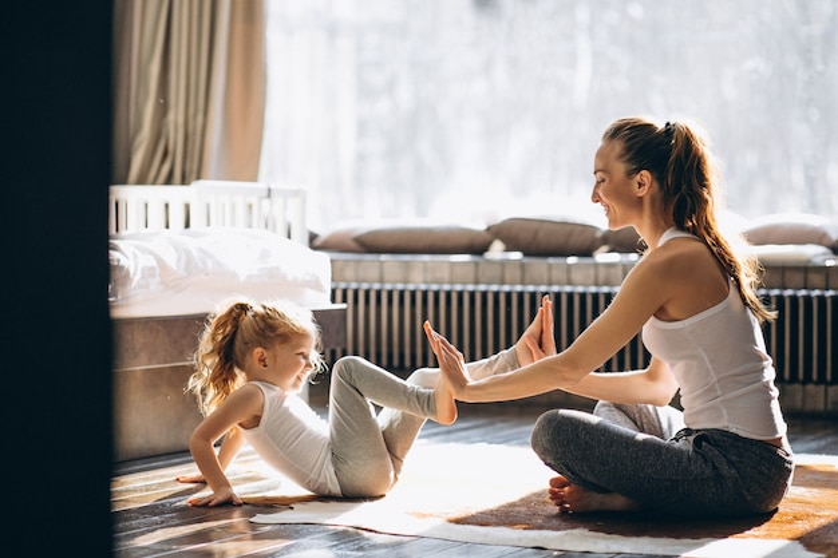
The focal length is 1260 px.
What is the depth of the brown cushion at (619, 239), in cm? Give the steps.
Edges: (602, 239), (639, 239)
Real span ~ 14.3 cm
Apparent span = 639 - 602 = 37 px
Distance = focal length * real span / apparent span = 1260 * 14.3 / 37 = 487.0 cm
